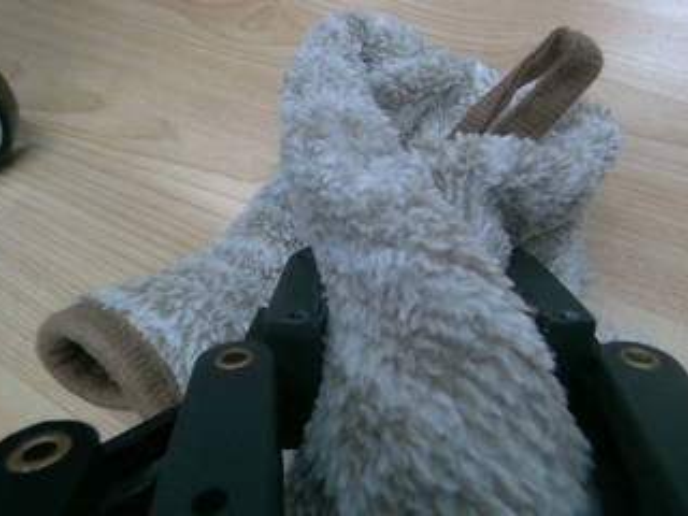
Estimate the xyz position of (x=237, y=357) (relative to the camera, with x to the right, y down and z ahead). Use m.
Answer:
(-0.016, 0.015, 0.073)

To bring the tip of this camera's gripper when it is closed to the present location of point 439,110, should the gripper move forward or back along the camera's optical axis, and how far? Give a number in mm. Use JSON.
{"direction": "forward", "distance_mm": 24}

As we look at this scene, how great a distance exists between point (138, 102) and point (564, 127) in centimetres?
15.3

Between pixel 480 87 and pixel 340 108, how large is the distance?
5.7 cm

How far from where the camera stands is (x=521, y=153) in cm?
9.3

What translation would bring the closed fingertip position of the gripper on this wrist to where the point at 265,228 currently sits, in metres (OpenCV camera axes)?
(-0.035, -0.014, 0.006)

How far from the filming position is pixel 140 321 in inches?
3.93

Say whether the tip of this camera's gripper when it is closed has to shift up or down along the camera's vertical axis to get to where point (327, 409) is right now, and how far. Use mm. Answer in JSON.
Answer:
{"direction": "down", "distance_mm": 18}

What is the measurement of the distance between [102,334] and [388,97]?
9.5 centimetres

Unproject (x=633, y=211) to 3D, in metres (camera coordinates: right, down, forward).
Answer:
(0.082, -0.013, 0.127)

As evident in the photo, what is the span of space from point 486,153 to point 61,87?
18.4 cm

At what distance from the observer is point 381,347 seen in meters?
0.071

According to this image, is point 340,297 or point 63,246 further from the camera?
point 63,246

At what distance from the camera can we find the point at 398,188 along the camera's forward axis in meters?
0.084

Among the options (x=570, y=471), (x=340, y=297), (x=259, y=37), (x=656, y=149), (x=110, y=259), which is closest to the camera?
(x=570, y=471)

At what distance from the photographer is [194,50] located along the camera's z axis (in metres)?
0.188

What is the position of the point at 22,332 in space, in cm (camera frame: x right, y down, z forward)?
(-10.2, 2.4, 15.5)

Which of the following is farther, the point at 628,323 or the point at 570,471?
the point at 628,323

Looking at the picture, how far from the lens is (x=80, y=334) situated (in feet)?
0.327

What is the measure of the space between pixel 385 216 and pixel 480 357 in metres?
0.029

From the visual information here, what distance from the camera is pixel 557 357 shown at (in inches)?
2.85

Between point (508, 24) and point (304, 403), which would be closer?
point (304, 403)

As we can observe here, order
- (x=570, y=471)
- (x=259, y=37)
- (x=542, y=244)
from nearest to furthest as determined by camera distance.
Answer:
(x=570, y=471) < (x=542, y=244) < (x=259, y=37)

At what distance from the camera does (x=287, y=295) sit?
0.083 meters

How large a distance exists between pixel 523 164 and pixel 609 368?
1.73 inches

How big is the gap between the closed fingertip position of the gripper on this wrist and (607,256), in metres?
0.059

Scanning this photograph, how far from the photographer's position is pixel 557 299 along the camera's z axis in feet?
0.255
